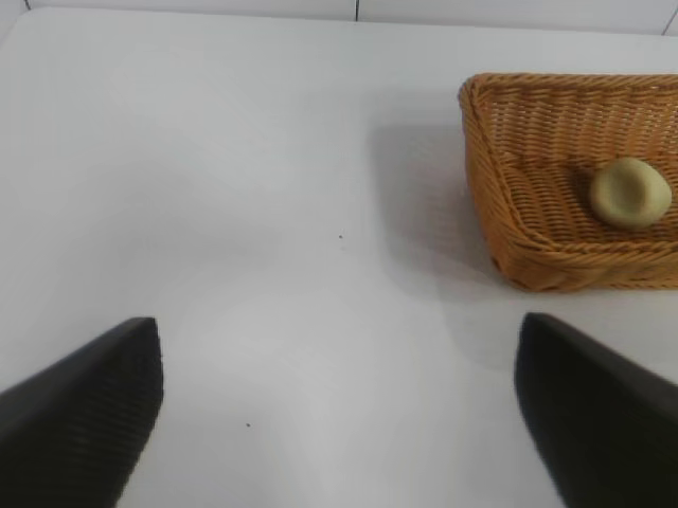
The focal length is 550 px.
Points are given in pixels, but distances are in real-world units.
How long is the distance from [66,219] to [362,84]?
0.32 m

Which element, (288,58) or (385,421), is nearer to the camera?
(385,421)

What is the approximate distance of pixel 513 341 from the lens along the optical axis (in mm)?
408

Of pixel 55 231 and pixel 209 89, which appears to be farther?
pixel 209 89

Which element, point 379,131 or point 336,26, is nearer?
point 379,131

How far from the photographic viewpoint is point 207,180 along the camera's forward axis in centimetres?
49.1

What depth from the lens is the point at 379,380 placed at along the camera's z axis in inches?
15.00

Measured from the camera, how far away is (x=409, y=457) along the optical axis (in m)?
0.35

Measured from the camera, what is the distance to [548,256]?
344mm

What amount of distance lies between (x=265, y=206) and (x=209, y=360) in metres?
0.15

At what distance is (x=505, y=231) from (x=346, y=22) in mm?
415

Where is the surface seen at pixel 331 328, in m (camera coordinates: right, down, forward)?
(-0.011, 0.066, 0.405)

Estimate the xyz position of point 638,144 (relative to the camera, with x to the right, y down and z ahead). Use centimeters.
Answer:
(27.2, -8.9, 51.2)

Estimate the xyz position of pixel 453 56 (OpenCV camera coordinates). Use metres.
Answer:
(0.125, -0.213, 0.636)

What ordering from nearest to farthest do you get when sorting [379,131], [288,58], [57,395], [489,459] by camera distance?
[57,395], [489,459], [379,131], [288,58]

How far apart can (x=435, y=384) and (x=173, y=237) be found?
23.8 centimetres

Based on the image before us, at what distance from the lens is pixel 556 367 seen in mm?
105

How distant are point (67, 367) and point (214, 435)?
0.28 m

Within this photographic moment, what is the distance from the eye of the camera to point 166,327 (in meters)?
0.40

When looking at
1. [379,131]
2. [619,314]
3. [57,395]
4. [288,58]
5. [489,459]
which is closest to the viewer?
[57,395]

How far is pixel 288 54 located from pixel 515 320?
0.39 m

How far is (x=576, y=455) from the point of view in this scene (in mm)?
99

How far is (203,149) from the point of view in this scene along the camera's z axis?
0.51 metres
